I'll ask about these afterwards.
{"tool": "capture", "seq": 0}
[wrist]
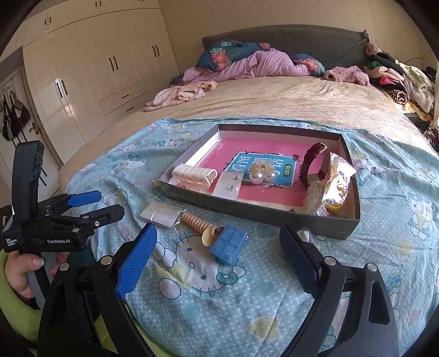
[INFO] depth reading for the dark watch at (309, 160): 20.7 centimeters
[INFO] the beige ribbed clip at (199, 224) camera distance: 22.6 centimeters
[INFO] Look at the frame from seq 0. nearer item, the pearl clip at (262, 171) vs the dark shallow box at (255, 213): the dark shallow box
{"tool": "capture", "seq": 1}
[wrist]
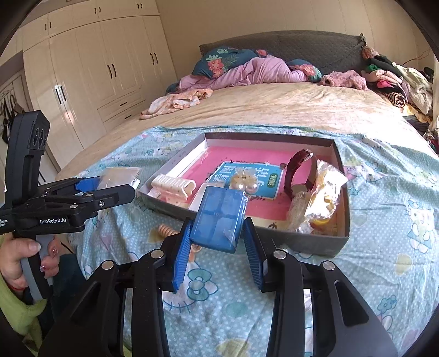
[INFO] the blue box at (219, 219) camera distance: 10.8 centimeters
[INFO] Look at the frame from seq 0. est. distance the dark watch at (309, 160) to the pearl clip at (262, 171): 7.9 centimeters
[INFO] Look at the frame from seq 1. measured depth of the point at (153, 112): 102.7 centimeters
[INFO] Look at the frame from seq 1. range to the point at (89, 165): 58.9 centimeters
